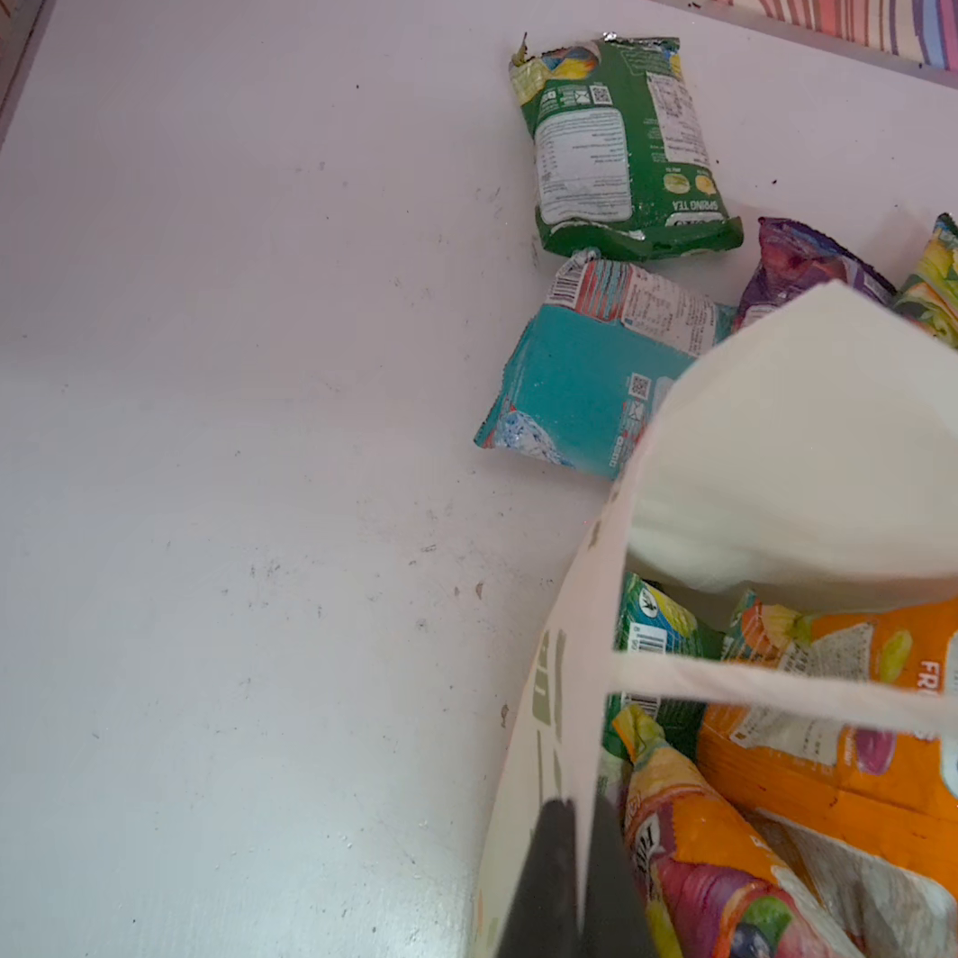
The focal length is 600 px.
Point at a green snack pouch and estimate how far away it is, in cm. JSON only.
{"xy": [602, 95], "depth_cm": 36.1}
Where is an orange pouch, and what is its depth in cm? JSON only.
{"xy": [897, 819], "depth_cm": 17.0}
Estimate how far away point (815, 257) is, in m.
0.368
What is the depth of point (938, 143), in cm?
44.9
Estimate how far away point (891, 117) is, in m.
0.448
